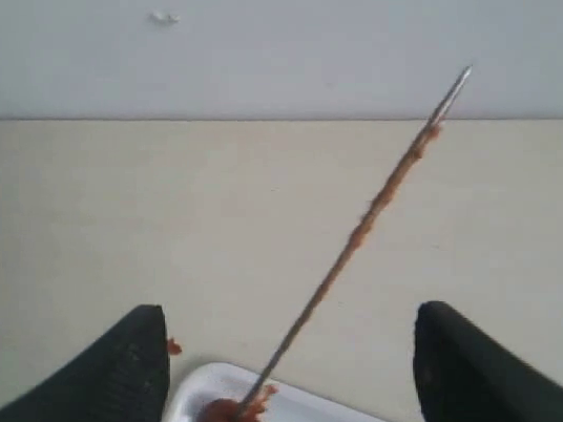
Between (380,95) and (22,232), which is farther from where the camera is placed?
(22,232)

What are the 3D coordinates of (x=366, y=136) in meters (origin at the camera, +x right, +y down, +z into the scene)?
(0.063, -0.056, 0.386)

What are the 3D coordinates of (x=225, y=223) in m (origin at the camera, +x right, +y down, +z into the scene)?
(-0.044, 0.009, 0.405)

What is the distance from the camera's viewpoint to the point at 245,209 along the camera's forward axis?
40.3 centimetres

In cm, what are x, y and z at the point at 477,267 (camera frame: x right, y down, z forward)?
(12.2, 3.5, 32.4)

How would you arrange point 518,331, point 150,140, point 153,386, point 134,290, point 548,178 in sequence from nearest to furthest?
1. point 153,386
2. point 518,331
3. point 548,178
4. point 134,290
5. point 150,140

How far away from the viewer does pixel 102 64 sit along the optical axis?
0.406 metres

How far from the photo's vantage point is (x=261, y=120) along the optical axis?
0.437 metres

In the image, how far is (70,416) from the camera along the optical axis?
0.075 m

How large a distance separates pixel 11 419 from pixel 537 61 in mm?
307

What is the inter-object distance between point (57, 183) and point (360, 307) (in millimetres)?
315

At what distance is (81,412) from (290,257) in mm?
299

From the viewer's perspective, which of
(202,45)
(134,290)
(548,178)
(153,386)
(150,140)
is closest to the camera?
(153,386)

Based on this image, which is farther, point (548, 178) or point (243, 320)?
point (243, 320)

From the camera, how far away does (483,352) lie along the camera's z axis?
0.092 meters

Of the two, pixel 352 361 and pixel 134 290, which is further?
pixel 134 290

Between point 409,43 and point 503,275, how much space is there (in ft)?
0.494

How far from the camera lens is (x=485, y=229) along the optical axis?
0.330 metres

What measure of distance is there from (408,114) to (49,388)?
0.338m

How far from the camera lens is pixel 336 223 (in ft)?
1.212

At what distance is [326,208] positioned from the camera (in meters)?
0.377

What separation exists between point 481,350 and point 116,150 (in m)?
0.437

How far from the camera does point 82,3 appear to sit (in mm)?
336
